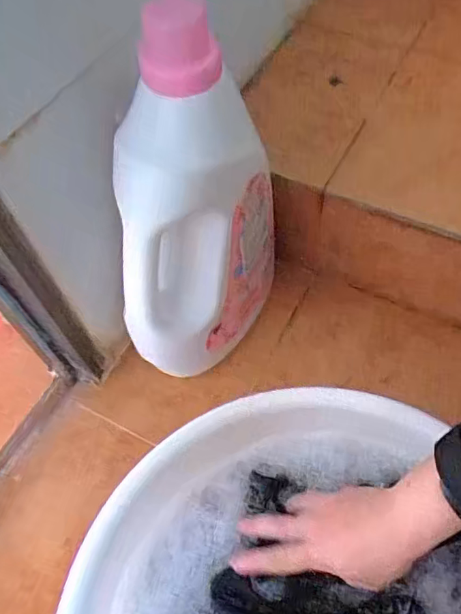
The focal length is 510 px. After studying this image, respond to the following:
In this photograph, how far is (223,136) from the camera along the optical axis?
0.411 meters

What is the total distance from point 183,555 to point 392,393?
0.301 metres

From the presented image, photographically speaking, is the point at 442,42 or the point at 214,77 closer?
the point at 214,77

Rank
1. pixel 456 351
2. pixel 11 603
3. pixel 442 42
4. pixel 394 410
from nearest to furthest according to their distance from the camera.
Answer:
pixel 394 410 < pixel 11 603 < pixel 456 351 < pixel 442 42

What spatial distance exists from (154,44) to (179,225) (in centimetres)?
13.7

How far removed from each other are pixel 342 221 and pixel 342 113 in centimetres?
15.2

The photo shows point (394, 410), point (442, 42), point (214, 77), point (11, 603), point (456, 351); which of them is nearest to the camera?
point (214, 77)

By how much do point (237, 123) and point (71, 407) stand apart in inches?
14.85

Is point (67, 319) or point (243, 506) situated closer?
point (243, 506)

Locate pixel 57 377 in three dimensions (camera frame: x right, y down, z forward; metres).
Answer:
(-0.201, 0.083, 0.601)

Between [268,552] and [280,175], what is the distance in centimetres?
39.7

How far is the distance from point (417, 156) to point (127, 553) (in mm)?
503

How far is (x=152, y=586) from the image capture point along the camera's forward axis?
16.67 inches

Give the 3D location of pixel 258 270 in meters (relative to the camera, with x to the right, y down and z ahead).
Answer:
(0.032, -0.040, 0.570)

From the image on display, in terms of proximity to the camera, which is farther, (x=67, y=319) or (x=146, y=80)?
(x=67, y=319)

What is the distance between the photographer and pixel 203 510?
1.477 ft

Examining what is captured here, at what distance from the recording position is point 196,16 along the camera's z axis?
1.170 ft

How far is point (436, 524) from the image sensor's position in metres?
0.313

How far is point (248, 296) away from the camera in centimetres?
57.8

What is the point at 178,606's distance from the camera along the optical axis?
41.4 cm

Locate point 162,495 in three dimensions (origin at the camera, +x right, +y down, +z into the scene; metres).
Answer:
(-0.062, 0.173, 0.466)

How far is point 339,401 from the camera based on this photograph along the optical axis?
448 millimetres

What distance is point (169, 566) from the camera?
1.424 ft
